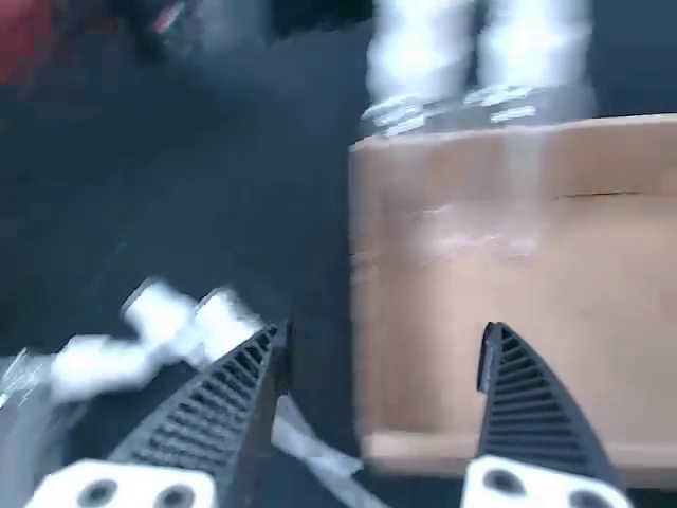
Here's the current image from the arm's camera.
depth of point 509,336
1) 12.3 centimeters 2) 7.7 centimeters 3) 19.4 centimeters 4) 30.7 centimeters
1)

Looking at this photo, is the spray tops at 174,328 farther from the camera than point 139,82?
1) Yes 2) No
2)

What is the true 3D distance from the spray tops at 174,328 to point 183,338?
0.8 centimeters

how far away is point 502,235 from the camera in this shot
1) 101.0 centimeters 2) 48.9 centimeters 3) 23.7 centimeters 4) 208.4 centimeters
3)

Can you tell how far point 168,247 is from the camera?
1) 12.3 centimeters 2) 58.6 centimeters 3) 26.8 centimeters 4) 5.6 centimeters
3)

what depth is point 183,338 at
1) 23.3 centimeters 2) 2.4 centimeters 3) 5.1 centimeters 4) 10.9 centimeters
1)

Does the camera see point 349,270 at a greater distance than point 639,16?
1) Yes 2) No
2)

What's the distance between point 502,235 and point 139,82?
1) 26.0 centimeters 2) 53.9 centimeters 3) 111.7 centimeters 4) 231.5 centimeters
1)

